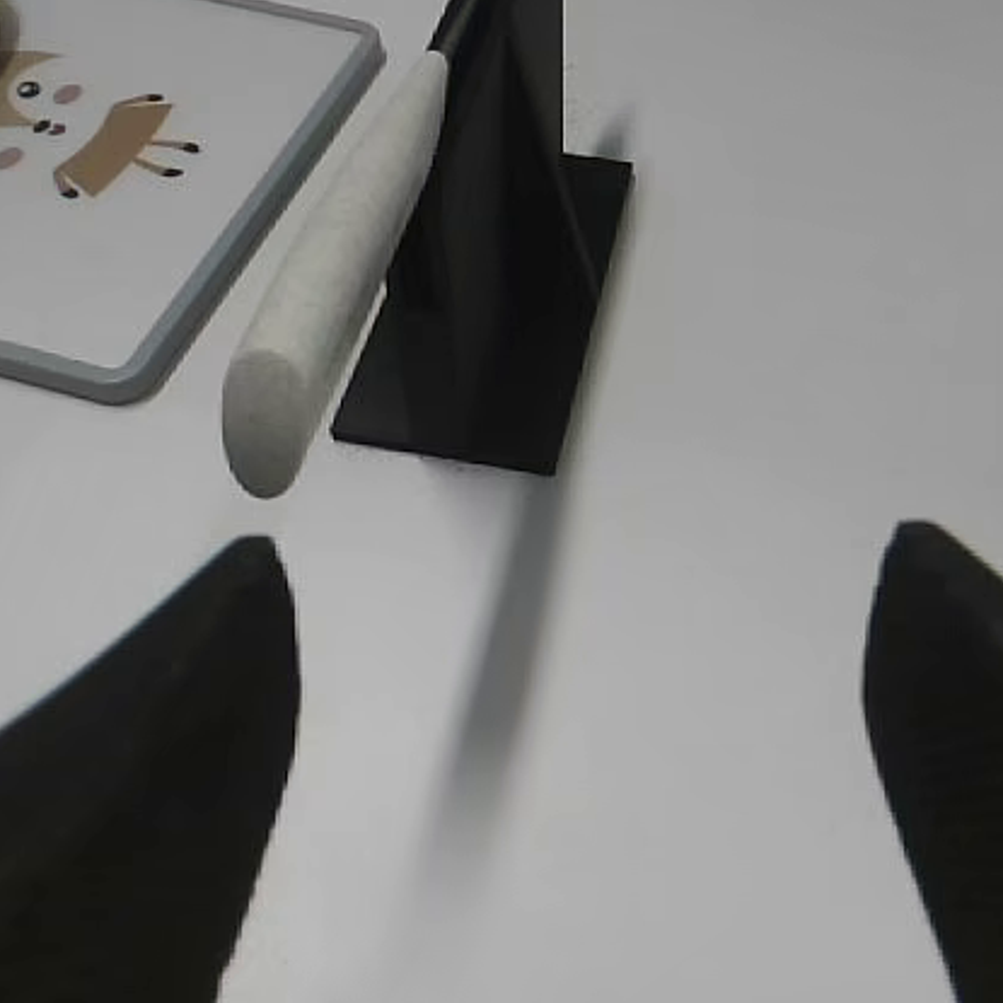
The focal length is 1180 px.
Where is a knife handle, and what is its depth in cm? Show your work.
Position in the image: (322, 245)
Edges: (291, 247), (378, 290)
Apparent size = √((378 - 291)² + (290 - 247)²) = 97 px
Actual size ≈ 2.1 cm
Distance from the camera = focal length × actual size / apparent size = 1180 × 2.1 / 97 = 25.5 cm
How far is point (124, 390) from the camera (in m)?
0.416
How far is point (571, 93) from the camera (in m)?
0.525
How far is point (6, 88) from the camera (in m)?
0.517
